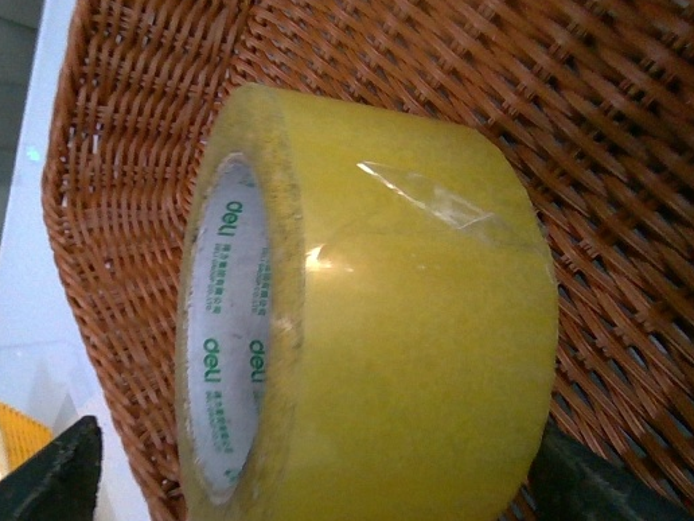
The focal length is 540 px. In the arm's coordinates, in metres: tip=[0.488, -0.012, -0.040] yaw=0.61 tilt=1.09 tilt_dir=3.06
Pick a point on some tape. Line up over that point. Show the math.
Tape: at (377, 349)
Spot straight below the gripper: (311, 433)
Offset right in the picture: about 0.022 m
Offset up in the picture: about 0.015 m
Picture right, in the arm's axes = (cos(yaw), sin(yaw)) = (cos(0.61), sin(0.61)) = (0.820, 0.573)
Picture up, in the arm's axes = (-sin(yaw), cos(yaw)) = (-0.573, 0.820)
Move = offset right * picture right + offset up * picture up = 0.022 * (0.820, 0.573) + 0.015 * (-0.573, 0.820) = (0.009, 0.025) m
New position = tip + move = (0.488, -0.012) + (0.009, 0.025) = (0.497, 0.013) m
Length of the move = sqrt(0.009^2 + 0.025^2) = 0.027 m
Lined up before the move (within 0.02 m)? 0.027 >= 0.02, so no
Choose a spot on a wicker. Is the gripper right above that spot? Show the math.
Wicker: at (511, 65)
Spot straight below the gripper: (311, 433)
Offset right in the picture: about 0.009 m
Offset up in the picture: about 0.086 m
Picture right, in the arm's axes = (cos(yaw), sin(yaw)) = (cos(0.61), sin(0.61)) = (0.820, 0.573)
Picture up, in the arm's axes = (-sin(yaw), cos(yaw)) = (-0.573, 0.820)
Move = offset right * picture right + offset up * picture up = 0.009 * (0.820, 0.573) + 0.086 * (-0.573, 0.820) = (-0.042, 0.076) m
New position = tip + move = (0.488, -0.012) + (-0.042, 0.076) = (0.446, 0.064) m
Length of the move = sqrt((-0.042)^2 + 0.076^2) = 0.087 m
Lined up (within 0.02 m)? 0.087 >= 0.02, so no
